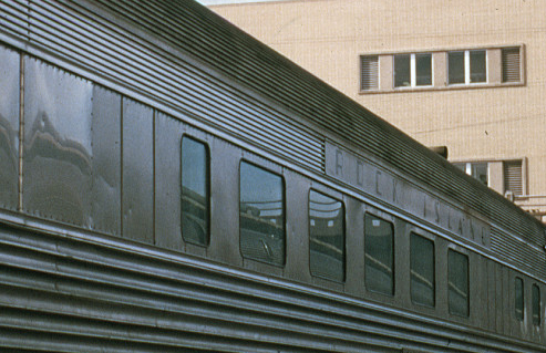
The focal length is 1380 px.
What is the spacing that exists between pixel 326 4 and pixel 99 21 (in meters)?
44.9

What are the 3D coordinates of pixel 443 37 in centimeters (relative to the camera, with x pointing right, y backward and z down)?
(628, -5169, -516)

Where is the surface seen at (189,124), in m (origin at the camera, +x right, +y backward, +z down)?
(-0.54, -8.99, -0.34)

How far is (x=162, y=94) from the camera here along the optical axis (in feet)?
28.4

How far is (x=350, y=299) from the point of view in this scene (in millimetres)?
11668

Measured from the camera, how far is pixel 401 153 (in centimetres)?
1403

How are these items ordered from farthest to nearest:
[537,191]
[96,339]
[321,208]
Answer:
[537,191] > [321,208] > [96,339]

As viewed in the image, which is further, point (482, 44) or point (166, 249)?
point (482, 44)

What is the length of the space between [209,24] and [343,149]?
2.74 metres

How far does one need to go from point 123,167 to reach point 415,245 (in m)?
6.24

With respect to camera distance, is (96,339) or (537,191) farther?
(537,191)

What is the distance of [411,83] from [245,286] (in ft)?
141

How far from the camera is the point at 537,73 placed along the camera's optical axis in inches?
2019

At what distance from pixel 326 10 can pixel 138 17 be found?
44346 millimetres

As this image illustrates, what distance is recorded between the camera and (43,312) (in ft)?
22.8

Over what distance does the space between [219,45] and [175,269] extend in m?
2.06

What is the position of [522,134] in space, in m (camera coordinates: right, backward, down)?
(9.03, -51.12, -1.53)

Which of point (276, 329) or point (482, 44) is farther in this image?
point (482, 44)

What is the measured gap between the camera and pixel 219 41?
9.91m

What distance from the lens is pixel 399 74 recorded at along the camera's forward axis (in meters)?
52.1

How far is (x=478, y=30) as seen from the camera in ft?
170

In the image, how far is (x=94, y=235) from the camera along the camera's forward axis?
7568 millimetres

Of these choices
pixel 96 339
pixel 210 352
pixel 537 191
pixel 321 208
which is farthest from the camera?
pixel 537 191
